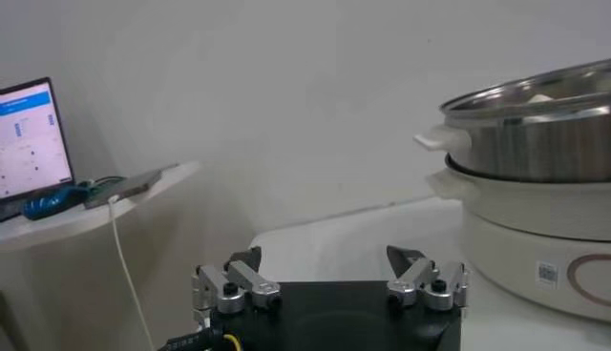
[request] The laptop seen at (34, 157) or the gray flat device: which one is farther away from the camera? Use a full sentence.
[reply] Of the laptop seen at (34, 157) and the gray flat device, the camera is farther from the laptop.
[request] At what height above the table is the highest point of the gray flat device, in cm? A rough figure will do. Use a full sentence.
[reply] Measured up from the table, the highest point of the gray flat device is at 23 cm.
